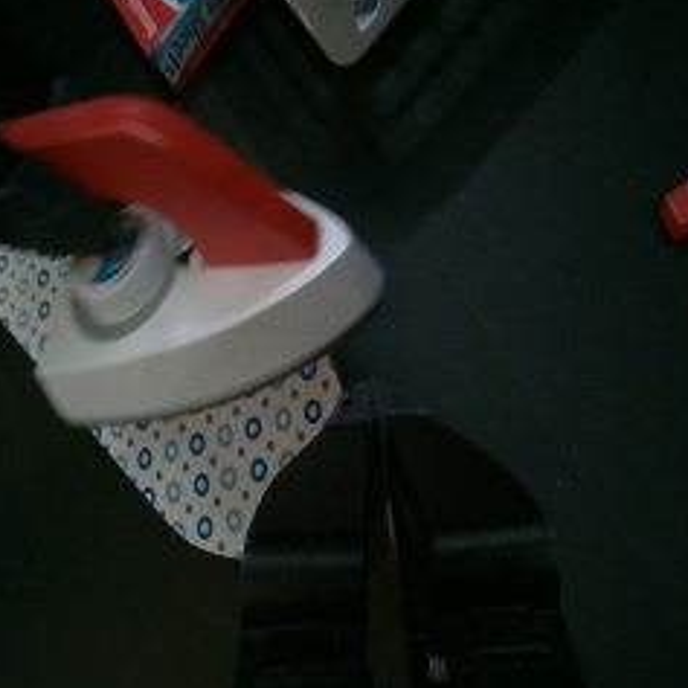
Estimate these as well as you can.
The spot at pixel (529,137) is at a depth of 22.2 centimetres.
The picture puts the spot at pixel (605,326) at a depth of 19.9 centimetres.
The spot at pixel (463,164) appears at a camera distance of 22.8 centimetres.
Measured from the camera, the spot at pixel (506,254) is 21.6 centimetres away.
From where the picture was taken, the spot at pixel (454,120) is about 23.3 centimetres away.
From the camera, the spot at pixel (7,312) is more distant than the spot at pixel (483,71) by 4.2 centimetres.
